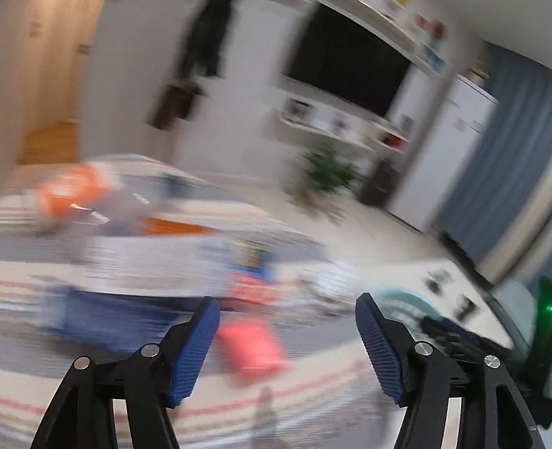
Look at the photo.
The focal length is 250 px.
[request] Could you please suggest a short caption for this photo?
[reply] Robot gripper above a cluttered table
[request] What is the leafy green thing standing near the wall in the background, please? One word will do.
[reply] Plant
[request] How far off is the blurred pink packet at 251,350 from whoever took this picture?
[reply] 0.2 m.
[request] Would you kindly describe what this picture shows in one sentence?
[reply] A gripper with two blue and black fingers reaches over a striped surface scattered with blurred items, in a room with a dark screen on the wall, a plant and a blue curtain.
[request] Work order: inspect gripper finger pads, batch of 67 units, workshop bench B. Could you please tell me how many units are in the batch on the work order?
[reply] 67 units
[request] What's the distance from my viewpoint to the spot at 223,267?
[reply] 0.2 m.
